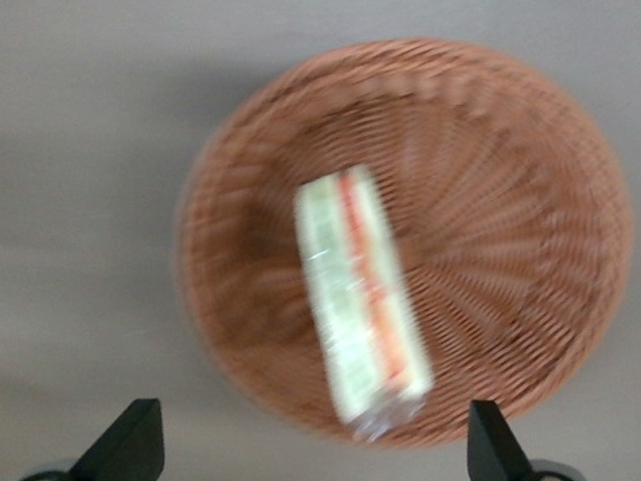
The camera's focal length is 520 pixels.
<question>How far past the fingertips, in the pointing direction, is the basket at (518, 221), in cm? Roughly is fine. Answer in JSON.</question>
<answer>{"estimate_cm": 22}</answer>
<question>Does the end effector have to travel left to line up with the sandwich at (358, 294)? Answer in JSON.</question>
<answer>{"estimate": false}</answer>
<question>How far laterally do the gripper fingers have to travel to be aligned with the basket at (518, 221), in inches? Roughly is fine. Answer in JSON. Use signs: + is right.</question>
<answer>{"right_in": 5}</answer>
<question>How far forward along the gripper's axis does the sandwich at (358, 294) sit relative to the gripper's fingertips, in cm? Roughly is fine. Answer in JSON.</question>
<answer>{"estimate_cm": 14}</answer>
